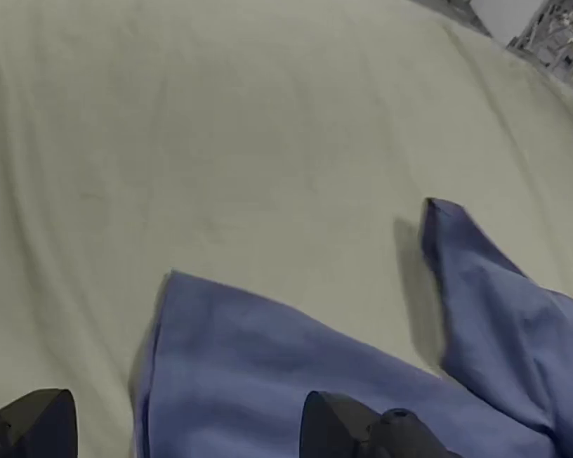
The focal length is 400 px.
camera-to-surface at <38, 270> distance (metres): 0.167
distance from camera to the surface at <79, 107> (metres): 0.235
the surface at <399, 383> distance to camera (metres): 0.211
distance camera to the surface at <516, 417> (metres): 0.232
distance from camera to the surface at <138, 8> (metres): 0.334
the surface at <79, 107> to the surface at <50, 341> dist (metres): 0.163
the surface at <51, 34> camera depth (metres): 0.271
